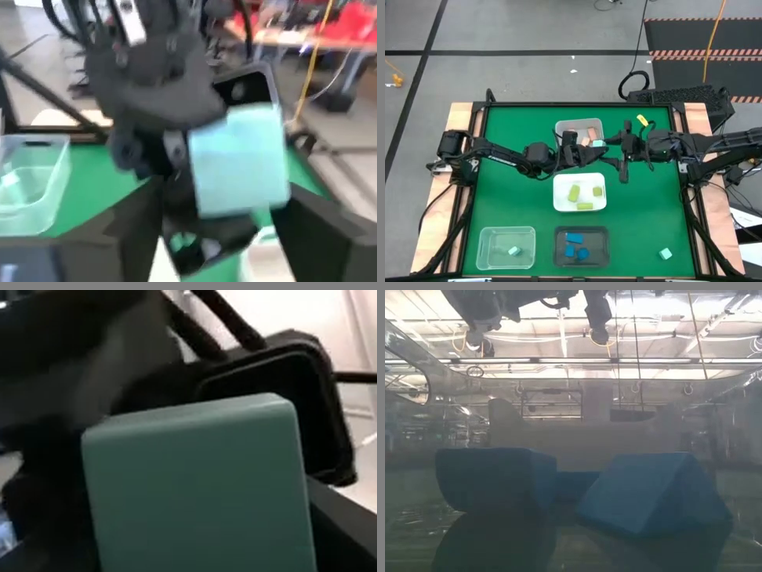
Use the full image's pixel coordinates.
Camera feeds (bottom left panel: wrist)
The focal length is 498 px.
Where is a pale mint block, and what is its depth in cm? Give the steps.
Pixel: (195, 505)
Opposite edges: (93, 528), (309, 497)
Size in the image = sqrt((309 - 93)^2 + (528 - 497)^2) = 218 px
Physical size ≈ 3.3 cm
Depth = focal length * physical size / size in the image = 498 * 3.3 / 218 = 7.5 cm
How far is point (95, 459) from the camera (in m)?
0.075
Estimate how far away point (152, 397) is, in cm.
14.2
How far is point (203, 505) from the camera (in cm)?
7.5
